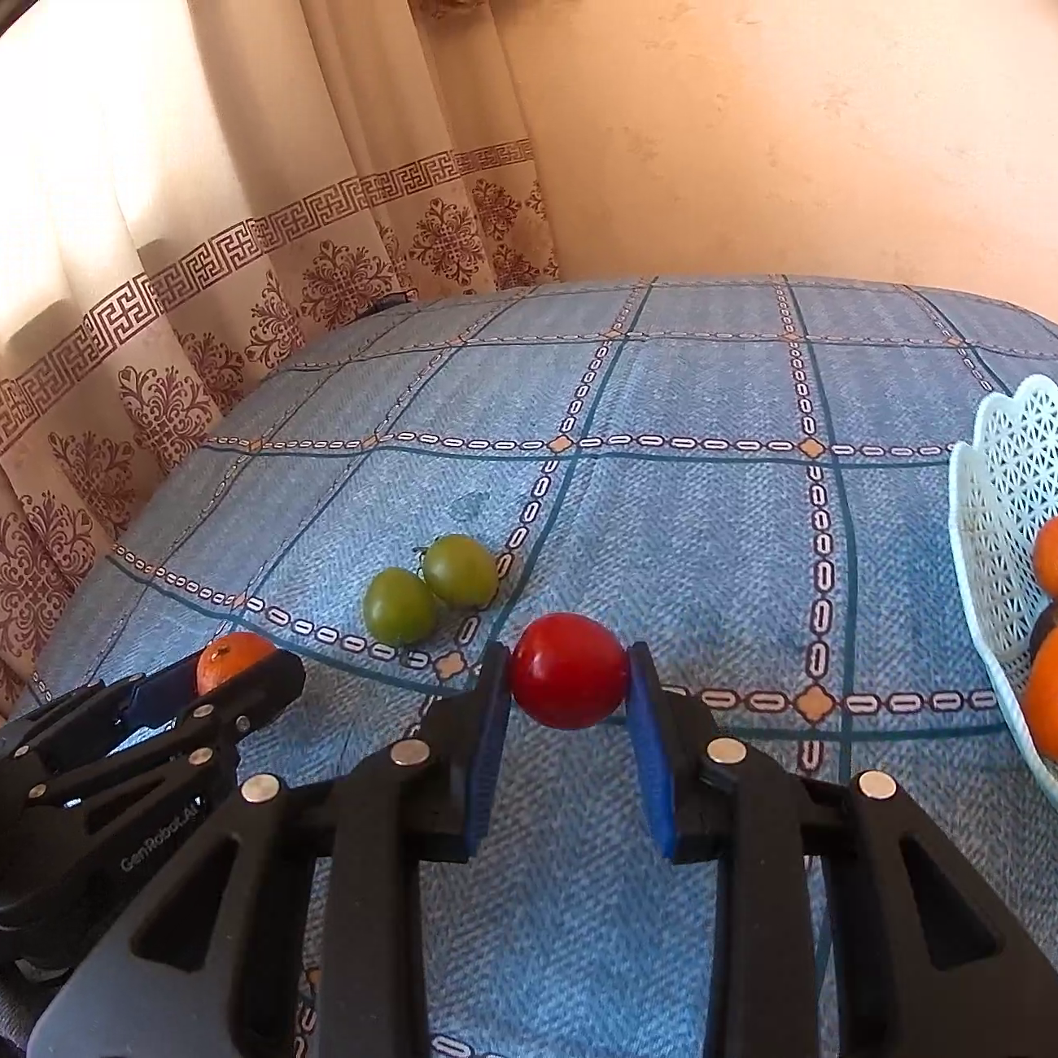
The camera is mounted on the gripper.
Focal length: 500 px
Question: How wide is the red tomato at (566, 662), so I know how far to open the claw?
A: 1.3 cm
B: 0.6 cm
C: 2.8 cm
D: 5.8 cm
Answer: C

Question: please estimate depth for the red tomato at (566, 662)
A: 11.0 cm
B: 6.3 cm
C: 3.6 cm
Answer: A

